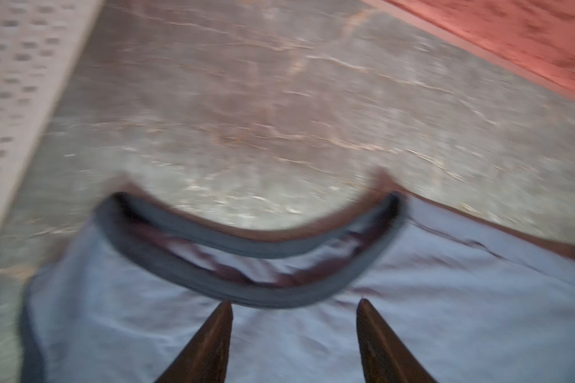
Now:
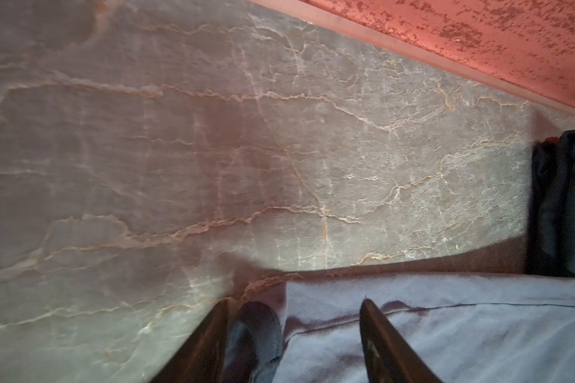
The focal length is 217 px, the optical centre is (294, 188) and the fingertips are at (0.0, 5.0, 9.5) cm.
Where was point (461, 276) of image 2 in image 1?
[540, 249]
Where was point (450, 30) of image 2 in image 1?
[567, 62]
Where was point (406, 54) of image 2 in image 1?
[520, 75]
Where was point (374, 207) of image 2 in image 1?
[475, 174]
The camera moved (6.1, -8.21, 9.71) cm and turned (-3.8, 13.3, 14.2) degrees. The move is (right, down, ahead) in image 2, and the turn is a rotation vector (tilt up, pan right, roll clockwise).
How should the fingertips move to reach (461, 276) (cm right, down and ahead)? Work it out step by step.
Match in image 1: (540, 249)
Lens distortion: small
Without the rotation = (540, 249) rotated by (3.8, -13.3, -14.2) degrees = (451, 180)
Parallax in y = 180 - 276 = -96 px
Pixels from centre = 180 - 188 = -8 px
Depth = (focal length × move down - pixels from centre × move ahead) / parallax = (217 × (-8.21) - (-8) × 9.71) / (-96) = (-1781.57 - (-77.68)) / (-96) = -1703.89 / (-96) = 17.7 cm
Right of the camera ≈ 13.7 cm
Down from the camera ≈ 6.8 cm
From the fingertips = (right, down, depth) - fingertips = (13.7, 6.8, 17.7) - (0.0, 5.0, 9.5) = (13.7, 1.8, 8.2) cm
Between the fingers? no
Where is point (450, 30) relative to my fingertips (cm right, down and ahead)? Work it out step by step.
Match in image 1: (567, 62)
Lens distortion: small
Without the rotation = (567, 62) rotated by (3.8, -13.3, -14.2) degrees = (442, 22)
Parallax in x = 442 - 450 = -8 px, too small to triangulate
Depth by eye ≈ 19.6 cm
Right of the camera ≈ 14.1 cm
Down from the camera ≈ -13.4 cm
From the fingertips = (right, down, depth) - fingertips = (14.1, -13.4, 19.6) - (0.0, 5.0, 9.5) = (14.1, -18.4, 10.1) cm
Between the fingers? no
